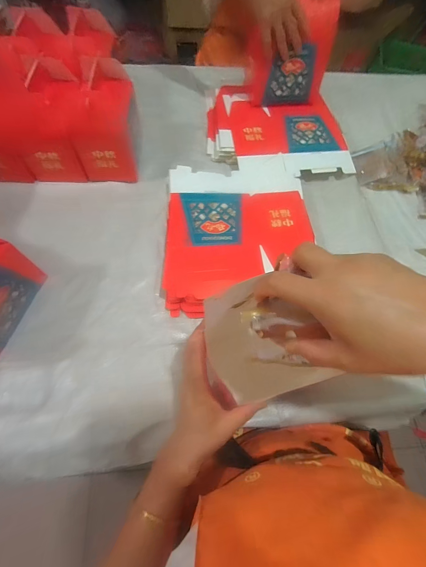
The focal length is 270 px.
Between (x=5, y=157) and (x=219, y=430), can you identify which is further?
(x=5, y=157)

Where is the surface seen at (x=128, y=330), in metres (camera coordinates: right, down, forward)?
(-0.146, 0.081, 0.466)

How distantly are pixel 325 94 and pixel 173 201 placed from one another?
60.5 cm

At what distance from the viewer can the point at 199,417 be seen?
1.056ft

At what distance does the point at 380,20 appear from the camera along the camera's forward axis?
1.38 meters

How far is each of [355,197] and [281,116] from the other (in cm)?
26.4

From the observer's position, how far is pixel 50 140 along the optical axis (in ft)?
1.67

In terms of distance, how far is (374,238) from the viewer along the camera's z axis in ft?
1.80

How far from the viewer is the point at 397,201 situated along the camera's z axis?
0.63 m

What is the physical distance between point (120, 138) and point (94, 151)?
0.186 ft

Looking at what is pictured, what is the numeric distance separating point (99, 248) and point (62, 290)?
0.10 metres

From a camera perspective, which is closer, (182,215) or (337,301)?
(337,301)

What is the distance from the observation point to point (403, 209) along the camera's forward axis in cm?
62.2

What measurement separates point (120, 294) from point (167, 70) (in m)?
0.69

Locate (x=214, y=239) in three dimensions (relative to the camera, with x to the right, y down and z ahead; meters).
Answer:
(0.004, -0.081, 0.496)

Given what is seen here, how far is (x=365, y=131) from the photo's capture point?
741mm

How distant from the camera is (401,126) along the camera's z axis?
723 mm

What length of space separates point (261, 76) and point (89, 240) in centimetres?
52.5

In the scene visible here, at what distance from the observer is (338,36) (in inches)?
56.85

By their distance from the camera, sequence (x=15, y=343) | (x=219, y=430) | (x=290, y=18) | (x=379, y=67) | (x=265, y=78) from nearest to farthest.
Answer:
(x=219, y=430) < (x=15, y=343) < (x=290, y=18) < (x=265, y=78) < (x=379, y=67)

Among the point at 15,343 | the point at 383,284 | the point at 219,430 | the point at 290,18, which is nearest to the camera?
the point at 383,284

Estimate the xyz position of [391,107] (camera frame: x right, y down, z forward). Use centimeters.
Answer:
(49.3, -48.7, 74.5)

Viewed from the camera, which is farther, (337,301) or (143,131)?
(143,131)
